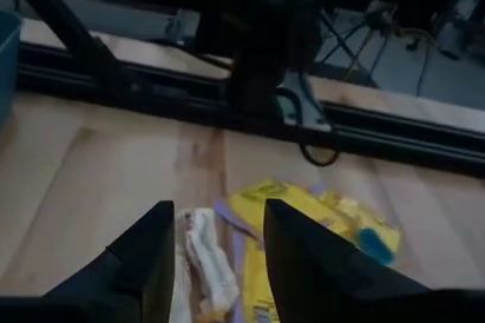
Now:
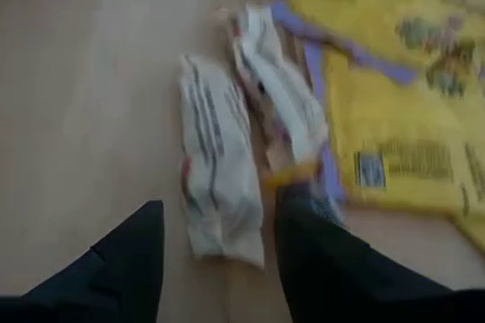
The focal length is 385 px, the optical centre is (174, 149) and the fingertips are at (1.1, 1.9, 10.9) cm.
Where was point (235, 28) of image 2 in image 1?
[188, 223]
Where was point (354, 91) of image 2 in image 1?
[258, 265]
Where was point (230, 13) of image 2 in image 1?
[186, 212]
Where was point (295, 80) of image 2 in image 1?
[220, 259]
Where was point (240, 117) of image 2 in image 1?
[184, 283]
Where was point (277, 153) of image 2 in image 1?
[206, 305]
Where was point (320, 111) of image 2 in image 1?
[233, 279]
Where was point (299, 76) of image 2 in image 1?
[224, 256]
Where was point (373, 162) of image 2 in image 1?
[263, 312]
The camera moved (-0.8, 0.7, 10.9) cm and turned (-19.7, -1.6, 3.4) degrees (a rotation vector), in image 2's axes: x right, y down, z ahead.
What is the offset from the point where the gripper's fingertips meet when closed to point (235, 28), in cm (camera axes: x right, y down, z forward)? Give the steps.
In image 1: (188, 223)
Lens distortion: small
Without the rotation = (188, 223) rotated by (19.7, 1.6, -3.4) degrees = (199, 88)
Disparity in y = 88 − 28 = 60 px
Pixels from centre = 88 − 149 = -61 px
Depth = (focal length × move down − pixels from centre × move ahead) ÷ disparity = (385 × 0.7 − (-61) × 10.9) ÷ 60 = (269.5 − (-664.9)) ÷ 60 = 934.4 ÷ 60 = 15.6 cm
Right of the camera = (x − centre x) × depth ÷ focal length = (235 − 174) × 15.6 ÷ 385 = 2.5 cm
Down from the camera = (y − centre y) × depth ÷ focal length = (28 − 149) × 15.6 ÷ 385 = -4.9 cm
Offset = (right, down, depth) − fingertips = (2.5, -4.9, 15.6) − (1.1, 1.9, 10.9) = (1.4, -6.8, 4.7) cm
Would the fingertips close on that exact spot? no
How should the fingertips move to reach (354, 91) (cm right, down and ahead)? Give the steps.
In image 1: (258, 265)
Lens distortion: small
Without the rotation = (258, 265) rotated by (19.7, 1.6, -3.4) degrees = (269, 124)
Disparity in x = 269 − 354 = -85 px
Pixels from centre = 269 − 174 = 95 px
Depth = (focal length × move right − pixels from centre × move ahead) ÷ disparity = (385 × (-0.8) − 95 × 10.9) ÷ (-85) = (-308 − 1035.5) ÷ (-85) = -1343.5 ÷ (-85) = 15.8 cm
Right of the camera = (x − centre x) × depth ÷ focal length = (354 − 174) × 15.8 ÷ 385 = 7.4 cm
Down from the camera = (y − centre y) × depth ÷ focal length = (91 − 149) × 15.8 ÷ 385 = -2.4 cm
Offset = (right, down, depth) − fingertips = (7.4, -2.4, 15.8) − (1.1, 1.9, 10.9) = (6.3, -4.3, 4.9) cm
Would the fingertips close on that exact spot? no
